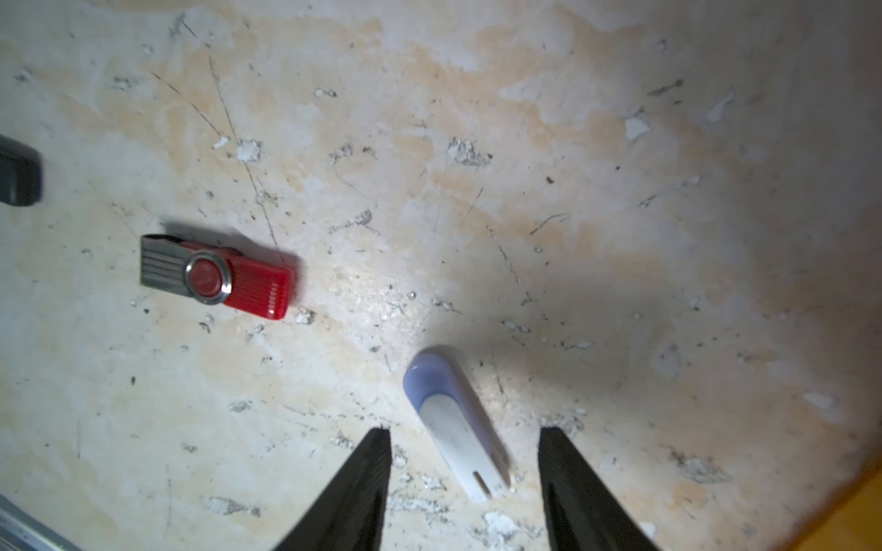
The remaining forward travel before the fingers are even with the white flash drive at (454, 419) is 15 millimeters.
